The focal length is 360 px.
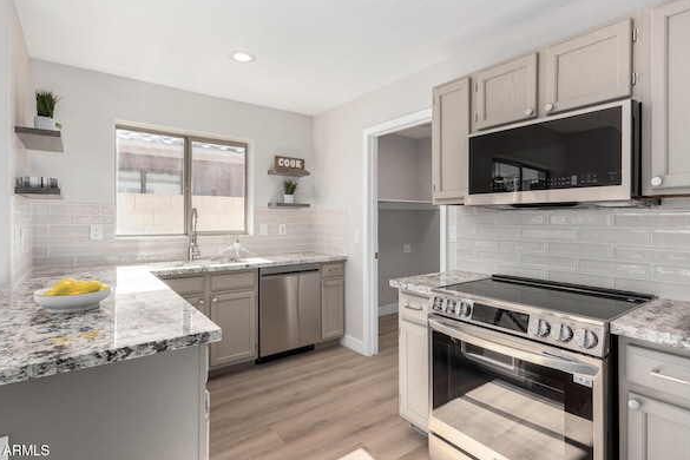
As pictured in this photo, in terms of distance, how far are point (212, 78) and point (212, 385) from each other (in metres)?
2.58

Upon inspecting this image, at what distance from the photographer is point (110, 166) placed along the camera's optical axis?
120 inches

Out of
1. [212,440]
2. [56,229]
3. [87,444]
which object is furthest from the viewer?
[56,229]

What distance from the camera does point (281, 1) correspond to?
2.02 m

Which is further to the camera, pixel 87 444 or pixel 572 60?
pixel 572 60

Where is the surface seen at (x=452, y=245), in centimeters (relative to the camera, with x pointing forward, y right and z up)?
(271, 80, -12)

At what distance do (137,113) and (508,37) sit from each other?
3.04 m

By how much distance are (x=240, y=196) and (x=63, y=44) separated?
1.91 m

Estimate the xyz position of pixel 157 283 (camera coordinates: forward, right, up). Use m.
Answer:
(2.08, -1.08, -0.31)

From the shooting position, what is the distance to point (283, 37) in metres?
2.41

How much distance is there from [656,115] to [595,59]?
0.39 m

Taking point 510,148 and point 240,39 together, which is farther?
point 240,39

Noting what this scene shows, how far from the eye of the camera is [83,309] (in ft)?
4.76

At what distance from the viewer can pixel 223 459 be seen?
6.61 feet

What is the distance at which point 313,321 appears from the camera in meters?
3.59

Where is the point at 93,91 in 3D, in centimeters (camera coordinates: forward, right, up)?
(295, -208, 115)

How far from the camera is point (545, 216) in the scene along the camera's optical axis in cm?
218

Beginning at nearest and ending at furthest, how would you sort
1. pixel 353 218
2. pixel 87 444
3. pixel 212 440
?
1. pixel 87 444
2. pixel 212 440
3. pixel 353 218

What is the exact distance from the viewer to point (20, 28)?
2.27 m

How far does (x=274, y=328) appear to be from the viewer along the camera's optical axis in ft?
11.1

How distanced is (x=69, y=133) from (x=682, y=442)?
13.1 feet

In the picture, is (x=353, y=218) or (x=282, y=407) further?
(x=353, y=218)

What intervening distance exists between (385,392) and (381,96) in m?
2.55
